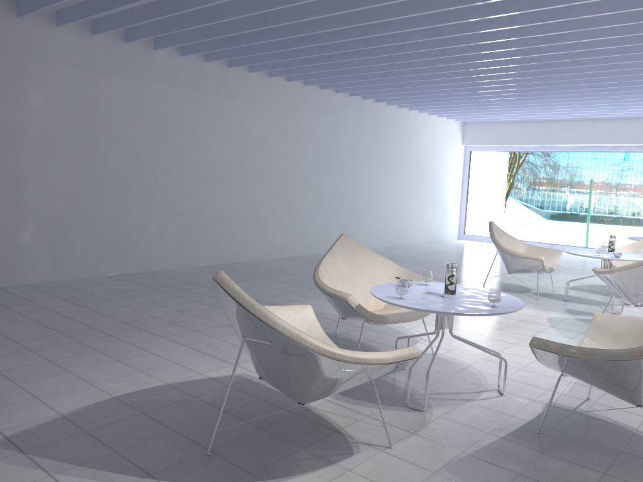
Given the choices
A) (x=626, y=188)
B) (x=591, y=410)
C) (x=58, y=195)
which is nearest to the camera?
(x=591, y=410)

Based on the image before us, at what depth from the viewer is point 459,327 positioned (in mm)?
4511

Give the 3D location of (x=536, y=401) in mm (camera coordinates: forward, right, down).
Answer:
(2999, 1158, 867)

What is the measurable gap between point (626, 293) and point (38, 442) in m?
4.41

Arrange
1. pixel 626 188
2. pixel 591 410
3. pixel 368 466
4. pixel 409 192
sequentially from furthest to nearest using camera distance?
pixel 626 188
pixel 409 192
pixel 591 410
pixel 368 466

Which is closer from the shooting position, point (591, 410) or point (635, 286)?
point (591, 410)

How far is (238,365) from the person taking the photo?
335 cm

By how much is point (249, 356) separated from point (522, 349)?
2.34 m

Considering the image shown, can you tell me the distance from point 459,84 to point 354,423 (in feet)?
19.6

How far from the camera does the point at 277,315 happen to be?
2.83 meters

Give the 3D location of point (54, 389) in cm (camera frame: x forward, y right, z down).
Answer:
(285, -137, 76)

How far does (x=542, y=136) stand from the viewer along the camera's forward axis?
10.6m

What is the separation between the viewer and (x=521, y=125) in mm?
10881

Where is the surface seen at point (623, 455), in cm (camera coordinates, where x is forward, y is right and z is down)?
(243, 132, 94)

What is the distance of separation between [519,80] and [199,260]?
4.59m

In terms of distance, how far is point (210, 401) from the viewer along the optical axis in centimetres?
279

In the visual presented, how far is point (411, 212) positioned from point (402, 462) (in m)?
8.44

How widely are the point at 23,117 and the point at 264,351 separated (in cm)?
420

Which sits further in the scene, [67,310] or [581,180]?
[581,180]

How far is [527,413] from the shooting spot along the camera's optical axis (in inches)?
112

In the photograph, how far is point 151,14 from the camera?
487cm

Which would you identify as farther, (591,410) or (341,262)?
(341,262)

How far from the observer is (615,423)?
2.77 meters
